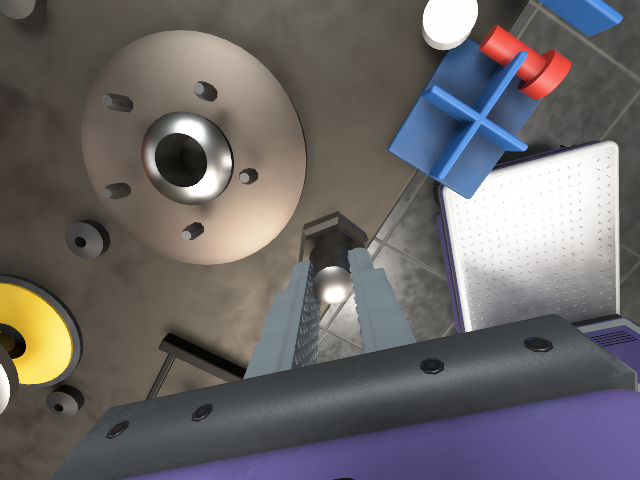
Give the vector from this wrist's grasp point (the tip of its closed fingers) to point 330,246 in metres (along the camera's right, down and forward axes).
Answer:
(-0.002, -0.016, 0.003)

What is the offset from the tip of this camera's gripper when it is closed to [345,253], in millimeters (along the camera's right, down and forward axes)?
(7, -12, 1)

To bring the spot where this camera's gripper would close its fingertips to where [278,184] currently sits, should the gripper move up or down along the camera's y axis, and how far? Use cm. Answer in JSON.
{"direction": "up", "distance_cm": 8.4}

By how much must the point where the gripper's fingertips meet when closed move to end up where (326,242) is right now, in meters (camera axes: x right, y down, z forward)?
(-0.004, -0.018, 0.006)

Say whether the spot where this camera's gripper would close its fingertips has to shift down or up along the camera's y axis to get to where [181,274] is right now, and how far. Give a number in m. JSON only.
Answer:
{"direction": "down", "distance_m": 0.028}

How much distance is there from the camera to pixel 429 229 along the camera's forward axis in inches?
47.17

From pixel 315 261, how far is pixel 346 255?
19 mm

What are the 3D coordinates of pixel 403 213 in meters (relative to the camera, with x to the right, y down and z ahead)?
(0.318, -0.101, 1.183)

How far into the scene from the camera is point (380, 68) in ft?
1.147

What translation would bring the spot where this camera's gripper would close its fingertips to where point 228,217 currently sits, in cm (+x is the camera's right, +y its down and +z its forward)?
(-11.7, -4.7, 18.5)

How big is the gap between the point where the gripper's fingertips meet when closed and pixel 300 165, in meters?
0.203

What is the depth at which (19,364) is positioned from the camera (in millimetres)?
458

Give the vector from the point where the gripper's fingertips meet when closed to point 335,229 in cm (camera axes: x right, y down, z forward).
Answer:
(0.1, -2.6, 0.7)

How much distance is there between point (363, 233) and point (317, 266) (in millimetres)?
57

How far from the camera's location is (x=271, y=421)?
0.199 ft

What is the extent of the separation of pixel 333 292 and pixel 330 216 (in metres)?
0.071

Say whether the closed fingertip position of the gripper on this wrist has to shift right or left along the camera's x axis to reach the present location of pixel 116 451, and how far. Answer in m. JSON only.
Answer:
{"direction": "left", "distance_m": 0.051}

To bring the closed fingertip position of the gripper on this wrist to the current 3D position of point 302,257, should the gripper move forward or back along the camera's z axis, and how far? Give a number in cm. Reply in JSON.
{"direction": "forward", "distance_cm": 2.6}

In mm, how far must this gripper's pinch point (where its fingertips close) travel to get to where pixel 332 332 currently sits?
1219

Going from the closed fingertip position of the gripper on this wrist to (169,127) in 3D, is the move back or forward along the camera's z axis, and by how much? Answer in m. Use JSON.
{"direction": "forward", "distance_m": 0.137}
